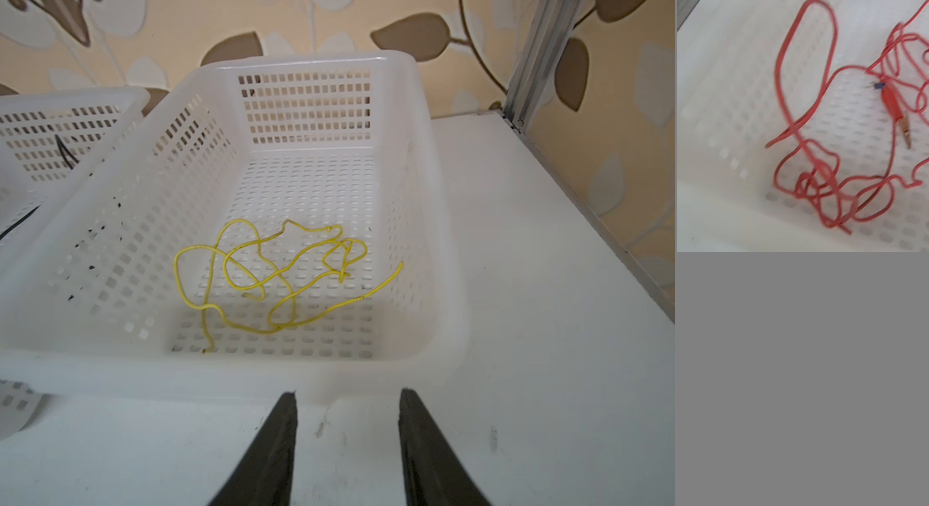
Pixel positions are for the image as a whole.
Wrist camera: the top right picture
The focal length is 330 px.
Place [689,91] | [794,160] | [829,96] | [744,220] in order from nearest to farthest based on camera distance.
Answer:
[744,220]
[689,91]
[794,160]
[829,96]

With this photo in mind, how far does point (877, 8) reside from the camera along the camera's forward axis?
0.372 meters

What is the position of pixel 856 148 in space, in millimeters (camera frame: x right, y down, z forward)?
(48, 18, 282)

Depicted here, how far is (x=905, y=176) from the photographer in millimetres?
260

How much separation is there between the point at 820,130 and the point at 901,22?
15.6cm

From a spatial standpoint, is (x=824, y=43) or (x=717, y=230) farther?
(x=824, y=43)

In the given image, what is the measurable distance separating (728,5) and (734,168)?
0.108 m

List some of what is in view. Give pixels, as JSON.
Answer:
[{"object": "red cable", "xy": [889, 100]}]

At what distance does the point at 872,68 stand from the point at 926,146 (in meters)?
0.096

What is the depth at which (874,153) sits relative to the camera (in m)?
0.276

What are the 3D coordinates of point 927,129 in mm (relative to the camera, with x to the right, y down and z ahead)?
(112, 3, 280)

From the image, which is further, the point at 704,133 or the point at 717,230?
the point at 704,133

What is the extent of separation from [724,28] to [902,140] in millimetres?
162

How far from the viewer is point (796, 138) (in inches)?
11.54

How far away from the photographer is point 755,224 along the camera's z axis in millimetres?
158

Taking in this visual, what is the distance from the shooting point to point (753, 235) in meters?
0.157

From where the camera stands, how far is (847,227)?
24.6cm

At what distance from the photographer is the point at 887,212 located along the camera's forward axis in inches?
9.74
